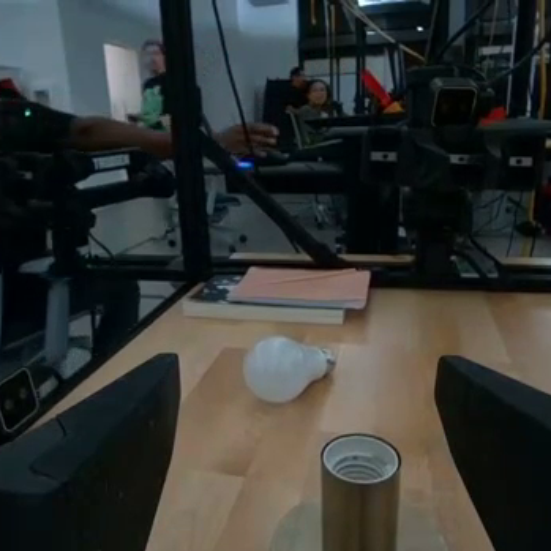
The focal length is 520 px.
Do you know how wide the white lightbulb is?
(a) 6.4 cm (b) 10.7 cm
(a)
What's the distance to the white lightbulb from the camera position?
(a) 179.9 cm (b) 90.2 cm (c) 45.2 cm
(c)
